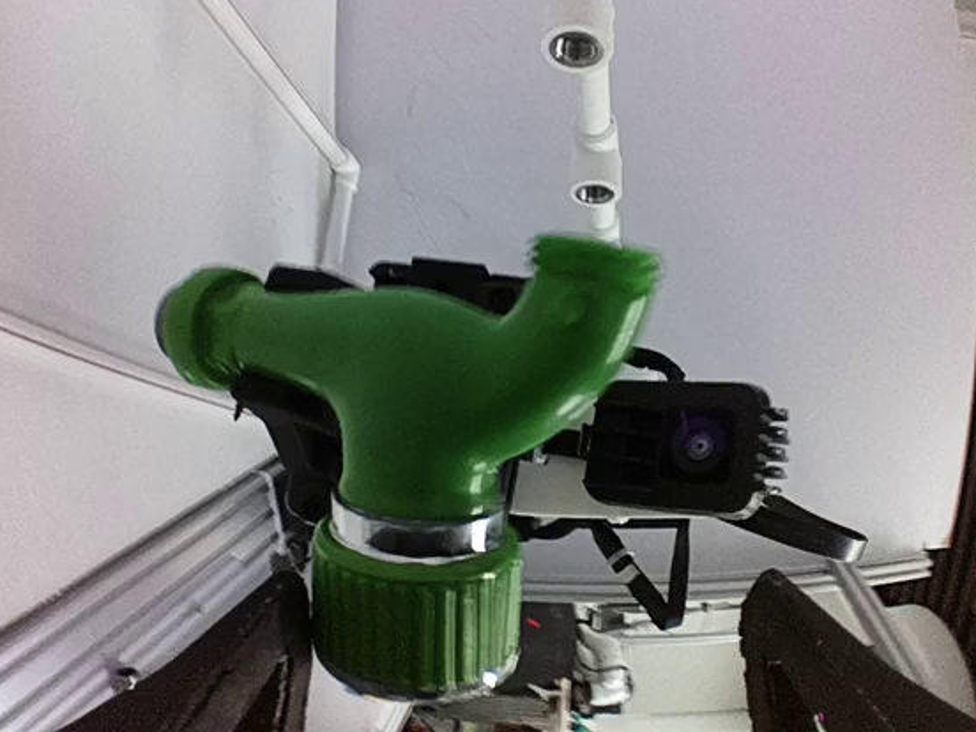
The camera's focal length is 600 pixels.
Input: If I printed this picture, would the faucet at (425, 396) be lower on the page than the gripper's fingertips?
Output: No.
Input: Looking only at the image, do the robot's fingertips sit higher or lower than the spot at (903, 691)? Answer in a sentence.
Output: In the image, the robot's fingertips appear higher than the spot at (903, 691).
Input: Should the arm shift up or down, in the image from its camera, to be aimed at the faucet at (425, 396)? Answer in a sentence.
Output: Head up to aim at the faucet at (425, 396).
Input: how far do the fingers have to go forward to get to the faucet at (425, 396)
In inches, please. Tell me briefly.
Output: Approx. 0.3 inches.
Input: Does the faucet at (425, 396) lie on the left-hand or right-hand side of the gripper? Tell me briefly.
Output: Looks like left.
